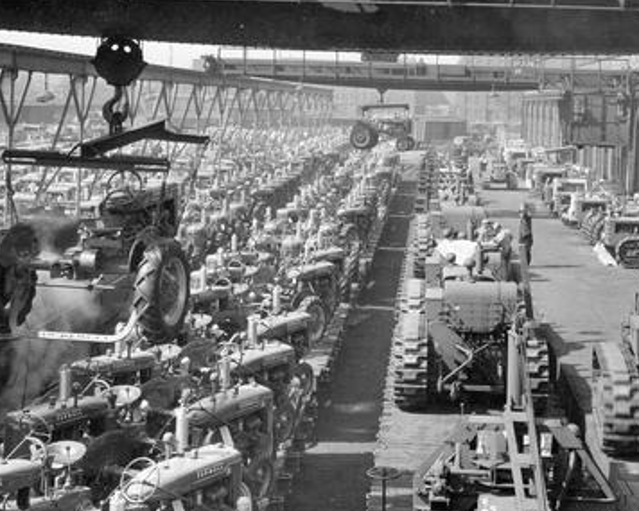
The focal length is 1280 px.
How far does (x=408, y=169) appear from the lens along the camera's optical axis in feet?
242

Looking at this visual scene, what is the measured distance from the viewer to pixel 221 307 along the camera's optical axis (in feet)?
63.0

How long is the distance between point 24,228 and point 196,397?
2.60m

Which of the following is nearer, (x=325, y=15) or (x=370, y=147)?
(x=325, y=15)

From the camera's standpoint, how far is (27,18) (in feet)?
39.8

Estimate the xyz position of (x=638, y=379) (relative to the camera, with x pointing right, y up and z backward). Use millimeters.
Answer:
(3898, -1516, -15627)

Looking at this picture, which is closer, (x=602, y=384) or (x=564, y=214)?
(x=602, y=384)

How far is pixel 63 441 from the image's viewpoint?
10.9 m

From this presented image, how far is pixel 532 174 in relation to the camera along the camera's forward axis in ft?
200

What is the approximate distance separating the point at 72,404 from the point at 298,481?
3833 millimetres

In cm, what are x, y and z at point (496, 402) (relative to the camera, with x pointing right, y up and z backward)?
(244, -203, -1757)

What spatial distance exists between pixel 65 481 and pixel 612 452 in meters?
7.74

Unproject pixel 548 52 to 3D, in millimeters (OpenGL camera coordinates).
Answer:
(2398, 2123, -13523)

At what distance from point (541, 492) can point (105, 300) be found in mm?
8290

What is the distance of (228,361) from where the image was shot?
13.0 meters

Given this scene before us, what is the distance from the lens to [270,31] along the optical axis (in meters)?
12.7

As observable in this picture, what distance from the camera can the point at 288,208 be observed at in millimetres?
28892

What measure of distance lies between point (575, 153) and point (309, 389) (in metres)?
57.1

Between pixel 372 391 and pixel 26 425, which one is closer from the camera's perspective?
pixel 26 425

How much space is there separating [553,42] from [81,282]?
5.31m

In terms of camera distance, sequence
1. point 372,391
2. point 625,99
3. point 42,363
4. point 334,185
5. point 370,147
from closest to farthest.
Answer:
1. point 42,363
2. point 372,391
3. point 334,185
4. point 625,99
5. point 370,147

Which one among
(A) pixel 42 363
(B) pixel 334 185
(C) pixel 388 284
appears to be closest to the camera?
(A) pixel 42 363

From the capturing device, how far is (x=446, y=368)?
17.5 meters
